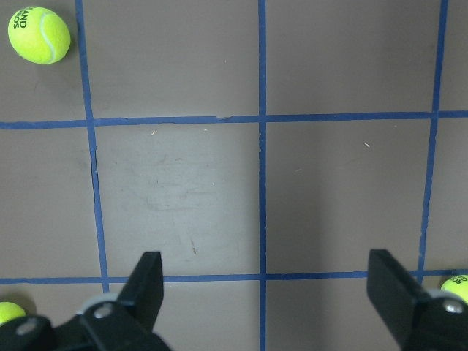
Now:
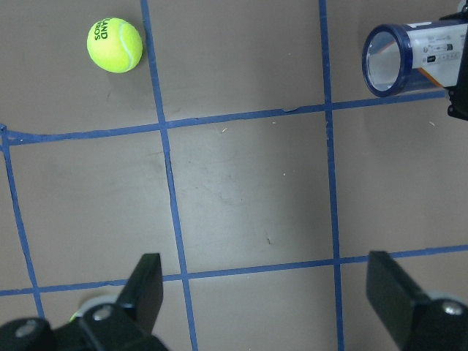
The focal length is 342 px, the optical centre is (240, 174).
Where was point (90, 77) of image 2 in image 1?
[16, 66]
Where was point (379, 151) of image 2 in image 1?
[311, 169]
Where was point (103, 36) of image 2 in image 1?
[22, 25]
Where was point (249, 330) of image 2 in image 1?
[169, 340]
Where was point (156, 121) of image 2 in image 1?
[84, 118]
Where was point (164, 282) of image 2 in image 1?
[84, 284]
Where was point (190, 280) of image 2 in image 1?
[110, 284]
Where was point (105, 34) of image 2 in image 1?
[24, 23]
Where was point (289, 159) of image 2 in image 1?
[219, 169]
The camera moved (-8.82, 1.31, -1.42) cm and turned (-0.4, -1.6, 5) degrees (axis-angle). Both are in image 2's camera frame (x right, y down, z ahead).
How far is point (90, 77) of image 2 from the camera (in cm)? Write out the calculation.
Match in image 1: (16, 66)
Lens distortion: small
Without the rotation = (16, 66) rotated by (0.4, 1.6, -5) degrees = (21, 85)
Parallax in x = 21 - 90 = -69 px
Pixels from centre = 21 - 240 = -219 px
Depth = (focal length * move right - pixels from centre * move ahead) / parallax = (342 * (-8.82) - (-219) * (-1.42)) / (-69) = (-3016.44 - 310.98) / (-69) = -3327.42 / (-69) = 48.2 cm
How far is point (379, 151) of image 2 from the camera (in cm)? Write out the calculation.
Match in image 1: (311, 169)
Lens distortion: small
Without the rotation = (311, 169) rotated by (0.4, 1.6, -5) degrees = (320, 160)
Parallax in x = 320 - 379 = -59 px
Pixels from centre = 320 - 240 = 80 px
Depth = (focal length * move right - pixels from centre * move ahead) / parallax = (342 * (-8.82) - 80 * (-1.42)) / (-59) = (-3016.44 - (-113.6)) / (-59) = -2902.84 / (-59) = 49.2 cm
